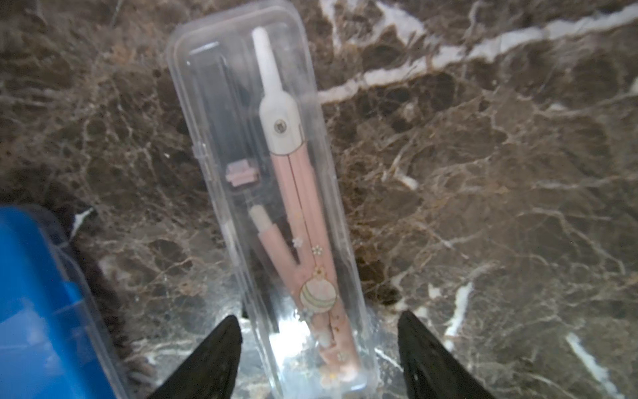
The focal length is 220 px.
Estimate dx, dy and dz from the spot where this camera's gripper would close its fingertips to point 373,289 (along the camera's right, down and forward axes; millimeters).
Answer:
(25, -13, 5)

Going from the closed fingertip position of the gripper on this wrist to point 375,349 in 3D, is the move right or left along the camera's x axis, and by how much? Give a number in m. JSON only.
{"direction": "right", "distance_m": 0.027}

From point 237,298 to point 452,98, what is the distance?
12.0cm

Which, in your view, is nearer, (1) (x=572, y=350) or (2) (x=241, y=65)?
(2) (x=241, y=65)

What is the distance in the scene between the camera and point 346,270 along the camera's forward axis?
9.9 cm

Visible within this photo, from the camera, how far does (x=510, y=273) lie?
9.8cm

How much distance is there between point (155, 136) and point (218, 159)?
2.6 cm

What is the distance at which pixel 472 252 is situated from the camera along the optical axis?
9.7 centimetres

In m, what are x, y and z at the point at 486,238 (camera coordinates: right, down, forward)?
(0.073, 0.016, 0.096)

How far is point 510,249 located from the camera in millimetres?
97

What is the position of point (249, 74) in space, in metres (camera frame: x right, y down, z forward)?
(-0.026, -0.043, 0.084)

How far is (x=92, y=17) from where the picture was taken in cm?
8.4

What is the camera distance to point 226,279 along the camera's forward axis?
0.328 feet

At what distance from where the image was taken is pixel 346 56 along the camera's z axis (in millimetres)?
85

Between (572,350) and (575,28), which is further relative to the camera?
(572,350)

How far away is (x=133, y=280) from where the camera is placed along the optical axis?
10.1 cm

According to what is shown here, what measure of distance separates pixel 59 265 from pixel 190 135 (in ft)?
0.238

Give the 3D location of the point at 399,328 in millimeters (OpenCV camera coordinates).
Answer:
(34, 50, 92)

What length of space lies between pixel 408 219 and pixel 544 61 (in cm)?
7.5

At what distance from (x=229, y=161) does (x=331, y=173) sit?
42mm

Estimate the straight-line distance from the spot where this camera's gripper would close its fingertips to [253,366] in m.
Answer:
0.042

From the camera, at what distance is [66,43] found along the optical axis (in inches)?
3.35

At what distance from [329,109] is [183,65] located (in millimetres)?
58

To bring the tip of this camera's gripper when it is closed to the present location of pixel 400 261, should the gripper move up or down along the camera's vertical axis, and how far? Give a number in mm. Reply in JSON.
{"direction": "up", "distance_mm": 25}
